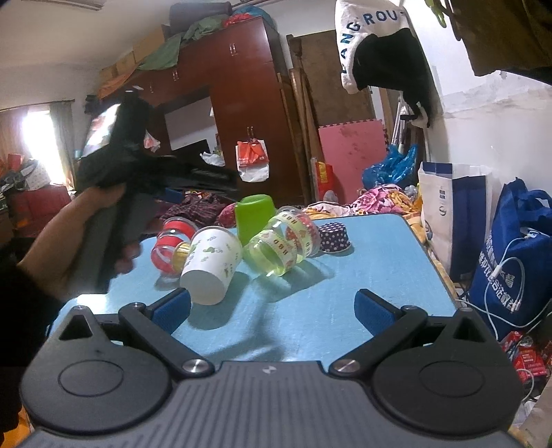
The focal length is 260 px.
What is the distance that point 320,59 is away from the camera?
2.42 metres

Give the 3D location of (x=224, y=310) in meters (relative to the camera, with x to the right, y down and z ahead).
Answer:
(-0.052, 0.084, 0.264)

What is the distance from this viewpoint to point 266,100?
229.9cm

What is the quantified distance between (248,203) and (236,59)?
254.9cm

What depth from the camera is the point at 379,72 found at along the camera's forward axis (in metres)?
1.00

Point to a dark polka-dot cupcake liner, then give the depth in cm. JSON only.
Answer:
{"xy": [333, 237], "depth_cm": 33.8}

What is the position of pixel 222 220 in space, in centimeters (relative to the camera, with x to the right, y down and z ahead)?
(-26.6, -6.2, 133.5)

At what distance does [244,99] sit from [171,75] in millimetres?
1040

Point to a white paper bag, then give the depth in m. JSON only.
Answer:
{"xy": [449, 207], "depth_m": 0.595}

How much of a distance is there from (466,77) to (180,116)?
337.1 cm

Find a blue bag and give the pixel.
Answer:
(511, 258)

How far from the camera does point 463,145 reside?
0.78 metres

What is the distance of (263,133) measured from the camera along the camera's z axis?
7.997 feet

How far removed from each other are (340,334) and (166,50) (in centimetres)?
338.9

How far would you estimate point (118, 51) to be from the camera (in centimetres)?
268.7

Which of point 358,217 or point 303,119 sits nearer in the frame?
point 358,217

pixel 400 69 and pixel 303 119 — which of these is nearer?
pixel 400 69

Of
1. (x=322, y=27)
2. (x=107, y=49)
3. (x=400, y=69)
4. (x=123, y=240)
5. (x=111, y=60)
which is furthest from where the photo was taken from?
(x=111, y=60)

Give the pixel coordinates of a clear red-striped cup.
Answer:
(173, 246)

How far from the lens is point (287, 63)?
98.61 inches

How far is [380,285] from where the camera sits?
25.0 centimetres

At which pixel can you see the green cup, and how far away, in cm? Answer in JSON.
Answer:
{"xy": [254, 217], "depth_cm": 35.8}

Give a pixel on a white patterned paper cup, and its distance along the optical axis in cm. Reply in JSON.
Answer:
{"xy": [210, 264], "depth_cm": 26.3}
